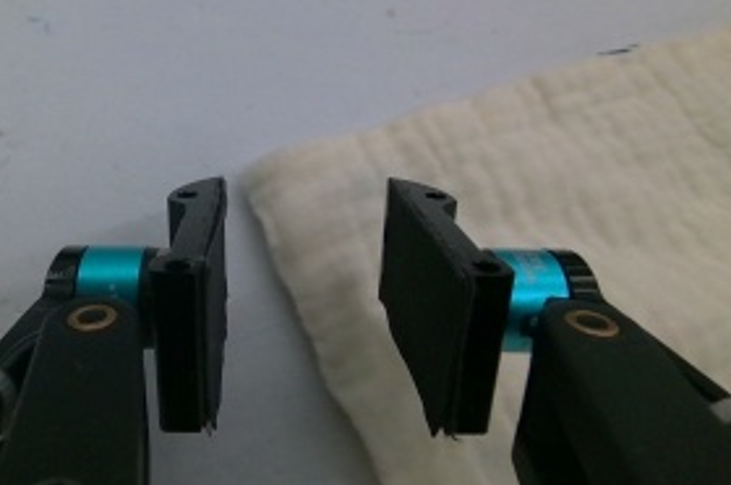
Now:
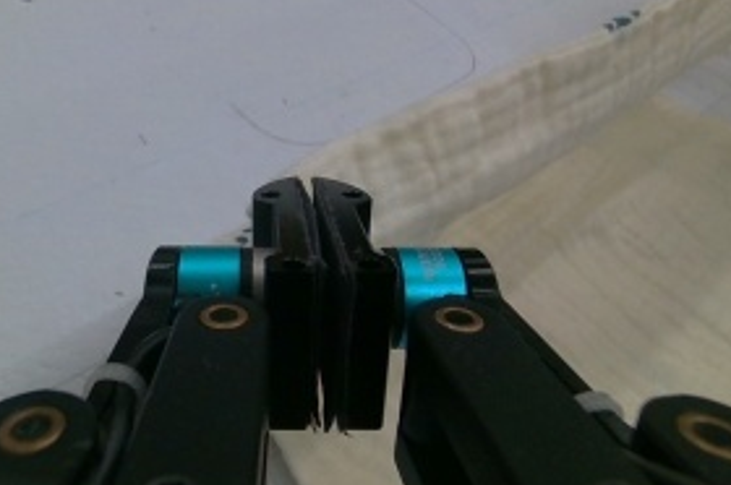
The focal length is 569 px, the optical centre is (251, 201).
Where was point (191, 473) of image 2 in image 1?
on the gripper
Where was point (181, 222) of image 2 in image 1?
hidden
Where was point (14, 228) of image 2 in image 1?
hidden
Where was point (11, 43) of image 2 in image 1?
[181, 14]
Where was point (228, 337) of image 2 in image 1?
on the gripper
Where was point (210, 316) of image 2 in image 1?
on the gripper
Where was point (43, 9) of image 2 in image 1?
out of view
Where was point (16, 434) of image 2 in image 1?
on the gripper
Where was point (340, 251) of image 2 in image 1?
on the gripper
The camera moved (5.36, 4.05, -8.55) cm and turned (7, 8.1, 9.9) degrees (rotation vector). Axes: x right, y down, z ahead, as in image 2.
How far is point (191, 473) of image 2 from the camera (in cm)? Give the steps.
Match in image 1: it moves with the camera, so can't triangulate
Estimated depth: about 4.9 cm
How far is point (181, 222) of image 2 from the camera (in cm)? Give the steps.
Match in image 1: hidden, so can't triangulate
Estimated depth: about 19.3 cm
